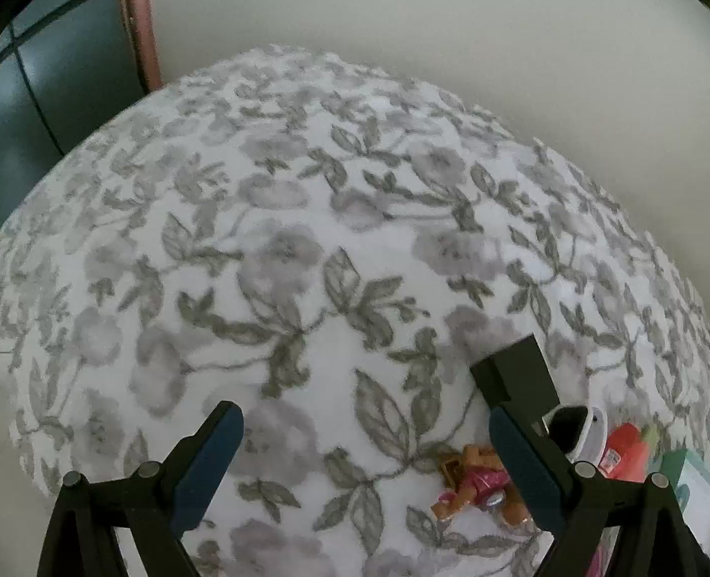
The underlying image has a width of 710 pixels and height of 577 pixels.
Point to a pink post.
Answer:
[141,33]

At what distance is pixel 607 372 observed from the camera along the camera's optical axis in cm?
18.6

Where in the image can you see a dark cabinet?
(23, 98)

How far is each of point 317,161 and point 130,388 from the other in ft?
0.811

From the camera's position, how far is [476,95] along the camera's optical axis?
0.384m

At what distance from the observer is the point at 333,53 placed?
0.454m

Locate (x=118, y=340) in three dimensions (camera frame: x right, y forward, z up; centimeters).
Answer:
(-17.5, 17.8, -3.3)

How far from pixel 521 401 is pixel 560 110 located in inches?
16.14

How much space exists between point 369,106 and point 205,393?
35.4 cm

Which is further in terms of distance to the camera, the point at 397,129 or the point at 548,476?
the point at 397,129

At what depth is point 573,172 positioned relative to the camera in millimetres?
317

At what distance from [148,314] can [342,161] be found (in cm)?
21.3

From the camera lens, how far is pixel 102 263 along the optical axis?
210 mm

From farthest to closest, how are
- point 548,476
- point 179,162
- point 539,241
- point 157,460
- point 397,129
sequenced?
point 397,129 > point 179,162 > point 539,241 > point 157,460 > point 548,476

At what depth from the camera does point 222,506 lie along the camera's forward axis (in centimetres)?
13.4

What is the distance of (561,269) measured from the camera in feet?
0.759

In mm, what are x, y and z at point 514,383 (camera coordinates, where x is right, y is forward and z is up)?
(91, 154, -52)

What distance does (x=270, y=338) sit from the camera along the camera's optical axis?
188mm

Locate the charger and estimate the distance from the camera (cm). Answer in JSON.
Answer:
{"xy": [517, 376], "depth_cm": 15.6}

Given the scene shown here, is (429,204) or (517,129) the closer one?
(429,204)
